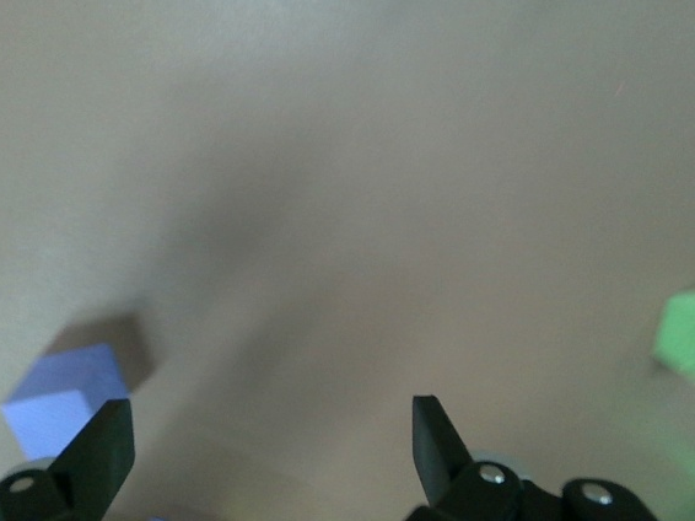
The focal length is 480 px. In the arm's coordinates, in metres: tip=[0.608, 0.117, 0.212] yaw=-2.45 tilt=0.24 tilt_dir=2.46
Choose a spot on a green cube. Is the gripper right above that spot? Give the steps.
Green cube: pixel (674, 348)
Where the gripper would land: (273, 209)
Error right in the picture ≈ 0.359 m
Error up in the picture ≈ -0.142 m
Picture right, in the arm's axes = (cos(yaw), sin(yaw)) = (cos(-2.45), sin(-2.45)) = (-0.770, -0.638)
Picture up, in the arm's axes = (-sin(yaw), cos(yaw)) = (0.638, -0.770)
Move = error right * picture right + error up * picture up = 0.359 * (-0.770, -0.638) + (-0.142) * (0.638, -0.770) = (-0.367, -0.120) m
Target = tip + move = (0.608, 0.117) + (-0.367, -0.120) = (0.241, -0.003) m
Distance to move = sqrt((-0.367)^2 + (-0.120)^2) = 0.386 m
Lined up (within 0.02 m)? 0.386 >= 0.02, so no
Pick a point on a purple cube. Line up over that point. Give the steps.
Purple cube: pixel (69, 385)
Where the gripper would land: (273, 209)
Error right in the picture ≈ -0.152 m
Error up in the picture ≈ -0.111 m
Picture right, in the arm's axes = (cos(yaw), sin(yaw)) = (cos(-2.45), sin(-2.45)) = (-0.770, -0.638)
Picture up, in the arm's axes = (-sin(yaw), cos(yaw)) = (0.638, -0.770)
Move = error right * picture right + error up * picture up = -0.152 * (-0.770, -0.638) + (-0.111) * (0.638, -0.770) = (0.046, 0.182) m
Target = tip + move = (0.608, 0.117) + (0.046, 0.182) = (0.654, 0.299) m
Distance to move = sqrt(0.046^2 + 0.182^2) = 0.188 m
Lined up to begin with (within 0.02 m)? 0.188 >= 0.02, so no
